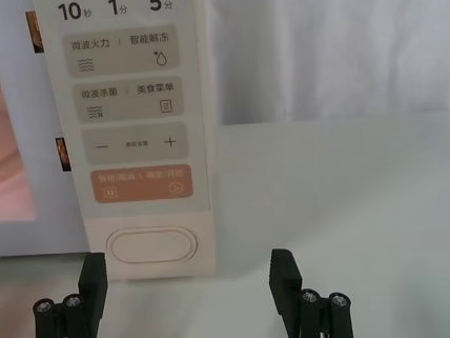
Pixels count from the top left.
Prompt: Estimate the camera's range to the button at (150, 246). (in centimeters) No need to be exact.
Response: About 26cm.

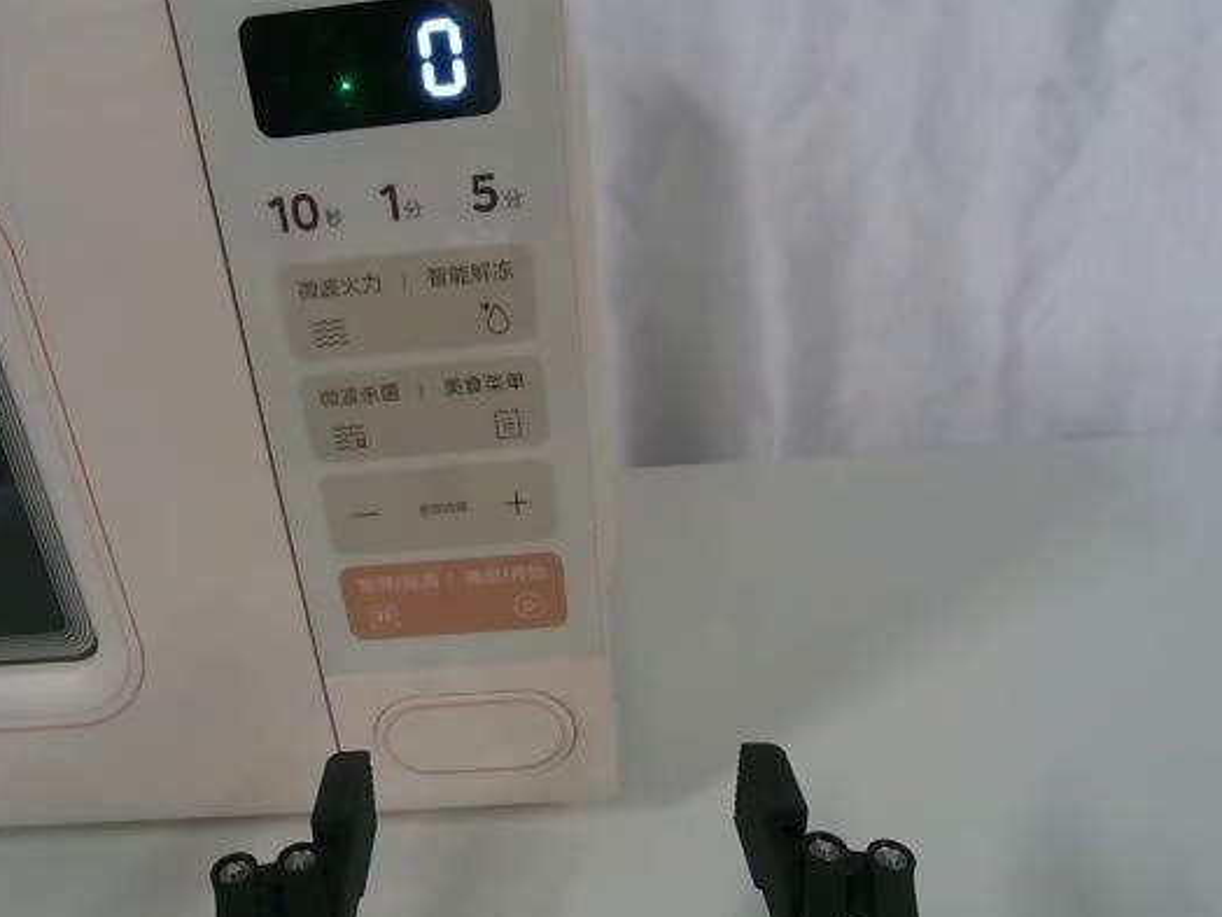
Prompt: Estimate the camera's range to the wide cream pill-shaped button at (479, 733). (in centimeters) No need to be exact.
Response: About 26cm.

